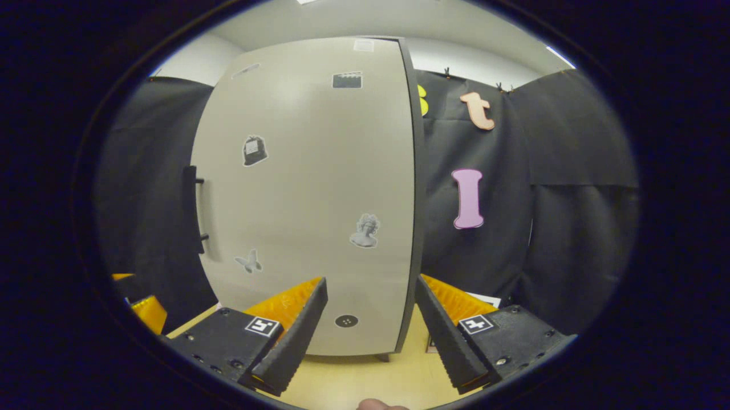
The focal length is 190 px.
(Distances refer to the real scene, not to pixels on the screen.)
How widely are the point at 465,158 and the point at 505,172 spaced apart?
207 millimetres

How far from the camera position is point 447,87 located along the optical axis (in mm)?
636

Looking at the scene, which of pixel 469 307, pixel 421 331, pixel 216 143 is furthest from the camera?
pixel 421 331

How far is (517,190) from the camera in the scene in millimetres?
612

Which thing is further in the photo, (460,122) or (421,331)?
(460,122)

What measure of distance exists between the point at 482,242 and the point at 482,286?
0.831ft

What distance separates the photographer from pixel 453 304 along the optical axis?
92 millimetres

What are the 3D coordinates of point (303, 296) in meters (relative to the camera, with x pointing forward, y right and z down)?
(0.110, -0.044, 0.069)

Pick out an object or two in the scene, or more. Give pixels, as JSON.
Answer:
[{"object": "shut door", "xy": [308, 193]}]

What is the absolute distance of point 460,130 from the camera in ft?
2.121

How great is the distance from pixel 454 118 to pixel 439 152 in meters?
0.215

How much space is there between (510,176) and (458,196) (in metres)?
0.294

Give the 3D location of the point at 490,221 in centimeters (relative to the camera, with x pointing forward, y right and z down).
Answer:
(64.8, 52.4, 5.9)

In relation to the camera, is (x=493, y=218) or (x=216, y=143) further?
(x=493, y=218)

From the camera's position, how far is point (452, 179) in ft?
2.198

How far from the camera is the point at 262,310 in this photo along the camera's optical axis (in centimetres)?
8.3

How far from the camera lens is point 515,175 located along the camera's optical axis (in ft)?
1.998

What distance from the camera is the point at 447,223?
0.680 metres
